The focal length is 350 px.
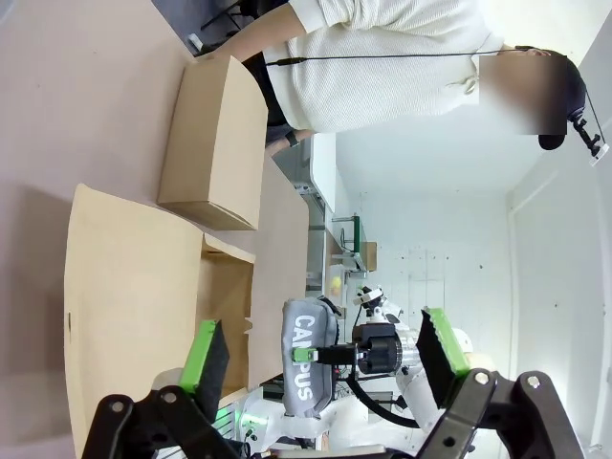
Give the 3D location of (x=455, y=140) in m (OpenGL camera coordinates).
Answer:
(1.306, 0.824, -2.761)

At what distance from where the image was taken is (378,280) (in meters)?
3.59

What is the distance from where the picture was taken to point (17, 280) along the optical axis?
9.45 inches

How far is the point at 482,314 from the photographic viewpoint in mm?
3078

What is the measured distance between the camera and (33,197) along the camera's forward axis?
0.855ft

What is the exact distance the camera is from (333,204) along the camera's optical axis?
1.95 metres

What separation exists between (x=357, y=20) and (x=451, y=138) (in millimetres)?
2422

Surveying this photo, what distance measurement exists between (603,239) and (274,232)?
204.3 cm

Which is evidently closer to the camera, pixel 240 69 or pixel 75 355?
pixel 75 355

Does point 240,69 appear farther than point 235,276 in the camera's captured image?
No

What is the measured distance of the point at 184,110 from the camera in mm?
474

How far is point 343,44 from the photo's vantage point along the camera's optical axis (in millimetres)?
719

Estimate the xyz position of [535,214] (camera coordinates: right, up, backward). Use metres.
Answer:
(2.075, 0.180, -2.665)

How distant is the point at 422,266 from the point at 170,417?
360.6 cm

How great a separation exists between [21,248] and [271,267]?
69.2cm

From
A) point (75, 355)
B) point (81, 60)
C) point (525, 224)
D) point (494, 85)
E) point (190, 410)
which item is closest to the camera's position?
point (190, 410)

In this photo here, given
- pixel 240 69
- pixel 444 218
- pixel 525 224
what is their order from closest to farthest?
pixel 240 69 → pixel 525 224 → pixel 444 218

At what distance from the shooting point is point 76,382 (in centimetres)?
21.6

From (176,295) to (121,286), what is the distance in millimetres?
88

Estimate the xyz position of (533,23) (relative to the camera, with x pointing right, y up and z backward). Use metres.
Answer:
(1.686, 1.567, -1.825)

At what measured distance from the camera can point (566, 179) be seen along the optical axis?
208.9 centimetres

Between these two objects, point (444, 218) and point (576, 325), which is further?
point (444, 218)

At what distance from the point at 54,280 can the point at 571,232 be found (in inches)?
109.83
